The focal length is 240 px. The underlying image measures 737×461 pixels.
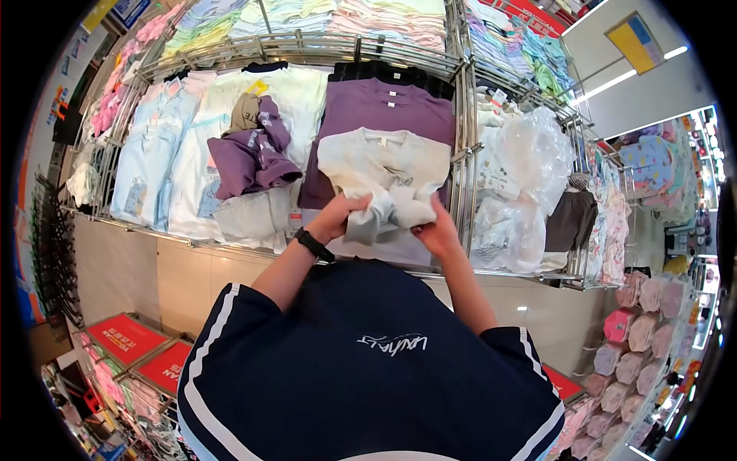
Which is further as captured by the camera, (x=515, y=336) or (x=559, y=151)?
(x=559, y=151)

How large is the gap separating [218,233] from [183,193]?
0.740 feet

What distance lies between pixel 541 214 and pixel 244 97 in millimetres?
1037

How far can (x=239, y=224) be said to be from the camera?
0.593m

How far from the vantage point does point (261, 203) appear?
23.31 inches

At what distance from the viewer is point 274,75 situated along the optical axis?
2.190 ft

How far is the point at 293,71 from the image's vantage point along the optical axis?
2.221ft

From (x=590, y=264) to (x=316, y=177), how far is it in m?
1.282

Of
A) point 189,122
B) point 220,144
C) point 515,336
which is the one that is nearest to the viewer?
point 515,336

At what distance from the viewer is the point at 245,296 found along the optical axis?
33.8 cm

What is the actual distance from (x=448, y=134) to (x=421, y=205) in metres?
0.385

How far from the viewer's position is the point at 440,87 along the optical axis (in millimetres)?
733

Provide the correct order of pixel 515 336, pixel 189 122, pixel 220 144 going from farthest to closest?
pixel 189 122, pixel 220 144, pixel 515 336

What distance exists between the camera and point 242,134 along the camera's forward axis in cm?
53.6

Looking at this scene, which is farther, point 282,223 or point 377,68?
point 377,68

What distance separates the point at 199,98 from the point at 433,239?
1019 millimetres

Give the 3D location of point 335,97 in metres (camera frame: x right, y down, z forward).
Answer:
(-0.139, -0.465, 0.692)

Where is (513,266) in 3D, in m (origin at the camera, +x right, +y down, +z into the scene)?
(0.467, 0.107, 0.704)

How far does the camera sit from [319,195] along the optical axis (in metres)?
0.695

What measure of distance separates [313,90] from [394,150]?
0.361 m

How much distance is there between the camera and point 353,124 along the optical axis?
707 millimetres

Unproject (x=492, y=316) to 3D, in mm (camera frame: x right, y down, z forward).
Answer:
(234, 165, 419)

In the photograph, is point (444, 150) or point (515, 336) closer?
point (515, 336)
